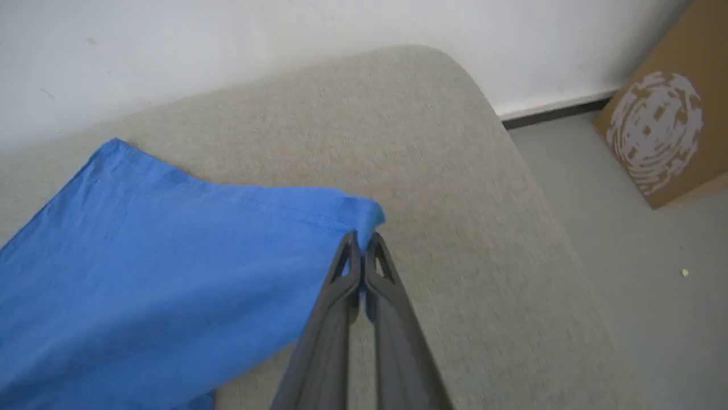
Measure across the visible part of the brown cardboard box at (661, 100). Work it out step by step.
Physical size ≈ 31.5 cm
Endpoints: (661, 39), (661, 206)
Size in pixels = 206 − 39 = 167 px
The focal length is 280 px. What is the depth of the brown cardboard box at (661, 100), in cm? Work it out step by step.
Depth = focal length × physical size ÷ size in pixels = 280 × 31.5 ÷ 167 = 52.8 cm
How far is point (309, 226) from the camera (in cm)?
20.6
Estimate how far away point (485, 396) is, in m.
0.176
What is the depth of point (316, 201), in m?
0.214
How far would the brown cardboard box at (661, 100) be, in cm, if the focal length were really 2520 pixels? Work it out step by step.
Depth = focal length × physical size ÷ size in pixels = 2520 × 31.5 ÷ 167 = 475.3 cm
